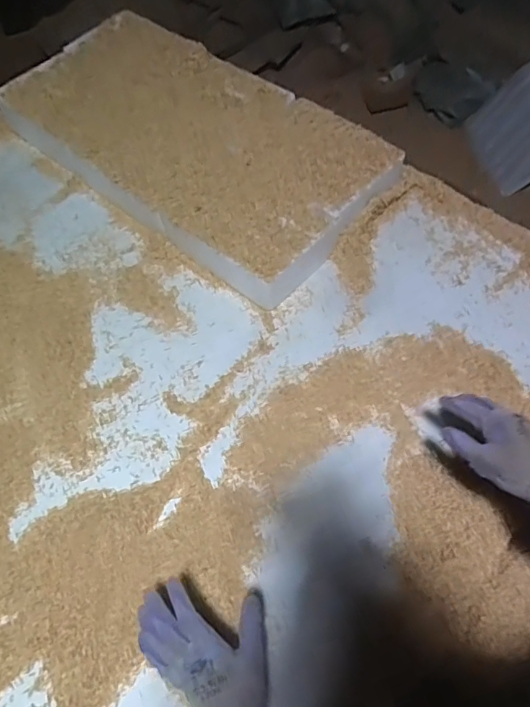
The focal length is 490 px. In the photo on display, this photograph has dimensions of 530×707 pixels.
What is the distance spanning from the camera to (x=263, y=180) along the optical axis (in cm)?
85.0

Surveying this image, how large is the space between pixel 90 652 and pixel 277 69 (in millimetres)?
2513

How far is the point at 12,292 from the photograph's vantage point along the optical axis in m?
0.823

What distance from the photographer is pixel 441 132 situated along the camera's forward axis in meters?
2.156

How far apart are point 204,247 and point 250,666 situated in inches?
23.05

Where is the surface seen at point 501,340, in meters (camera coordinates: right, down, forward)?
(0.364, -0.018, 0.762)

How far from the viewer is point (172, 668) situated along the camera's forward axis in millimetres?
466

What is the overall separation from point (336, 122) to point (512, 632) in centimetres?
83.4

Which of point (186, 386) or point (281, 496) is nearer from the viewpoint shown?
point (281, 496)

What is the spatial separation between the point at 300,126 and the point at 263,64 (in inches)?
70.80

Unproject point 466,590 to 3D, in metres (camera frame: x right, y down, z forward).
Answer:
(0.241, 0.284, 0.560)

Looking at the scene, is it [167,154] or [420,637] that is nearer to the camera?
[420,637]

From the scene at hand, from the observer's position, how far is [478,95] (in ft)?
6.981

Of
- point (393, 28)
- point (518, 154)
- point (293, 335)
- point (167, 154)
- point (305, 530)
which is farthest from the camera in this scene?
point (393, 28)

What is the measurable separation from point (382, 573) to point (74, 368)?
0.529 m

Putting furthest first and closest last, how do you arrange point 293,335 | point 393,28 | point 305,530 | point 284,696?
point 393,28
point 293,335
point 305,530
point 284,696

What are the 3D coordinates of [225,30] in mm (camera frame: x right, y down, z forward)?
(-177, -1460, 2419)

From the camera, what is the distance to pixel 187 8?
2369 mm

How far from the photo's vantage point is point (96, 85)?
99.1 cm

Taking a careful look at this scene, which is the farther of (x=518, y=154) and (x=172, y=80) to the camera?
(x=518, y=154)

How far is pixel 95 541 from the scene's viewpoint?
59.8 cm

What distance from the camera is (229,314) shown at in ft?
2.635

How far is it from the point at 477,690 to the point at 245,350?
53.9 centimetres
